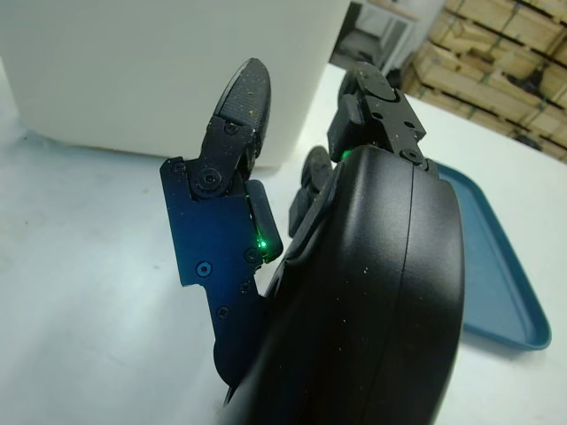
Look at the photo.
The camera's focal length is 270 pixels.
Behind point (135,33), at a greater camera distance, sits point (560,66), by 1.848 m.
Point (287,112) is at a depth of 0.215 m.
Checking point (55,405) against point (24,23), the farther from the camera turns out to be point (24,23).
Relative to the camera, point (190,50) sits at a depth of 0.176 m.
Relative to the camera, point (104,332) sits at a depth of 0.156 m.
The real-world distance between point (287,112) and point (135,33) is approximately 0.115 m.
